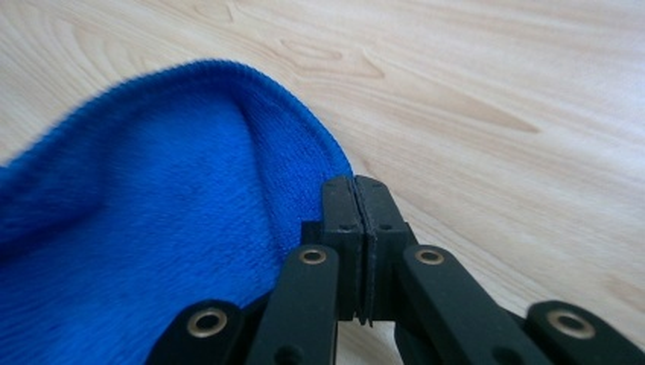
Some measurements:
Work out how far the point at (x=297, y=120) is from the camera's viewpoint.
roughly 13.4 centimeters
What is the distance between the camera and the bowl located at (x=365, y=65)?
No bowl in view, so I can't say.
Is the camera more than 30 centimeters away from the cloth located at (x=151, y=244)? (yes/no)
no
